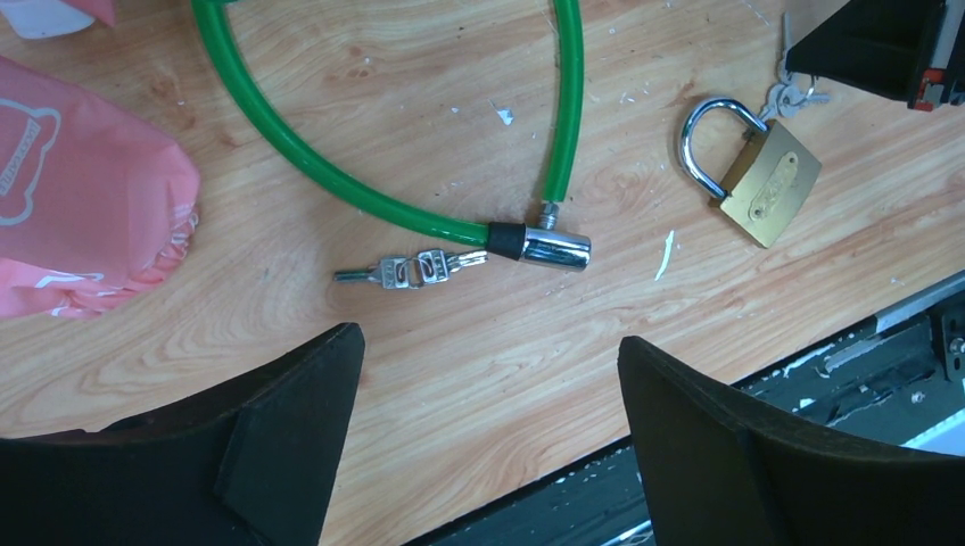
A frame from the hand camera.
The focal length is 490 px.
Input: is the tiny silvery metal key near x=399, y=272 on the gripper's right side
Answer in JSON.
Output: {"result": false}
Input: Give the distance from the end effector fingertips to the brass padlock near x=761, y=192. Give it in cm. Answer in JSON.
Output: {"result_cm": 24.4}
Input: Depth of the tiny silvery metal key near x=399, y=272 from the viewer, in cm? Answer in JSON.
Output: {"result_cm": 27.3}
